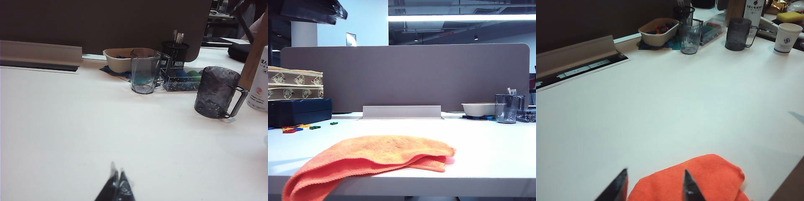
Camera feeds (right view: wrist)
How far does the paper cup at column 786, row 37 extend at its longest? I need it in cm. 10.1 centimetres
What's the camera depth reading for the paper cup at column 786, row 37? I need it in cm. 63.1 centimetres
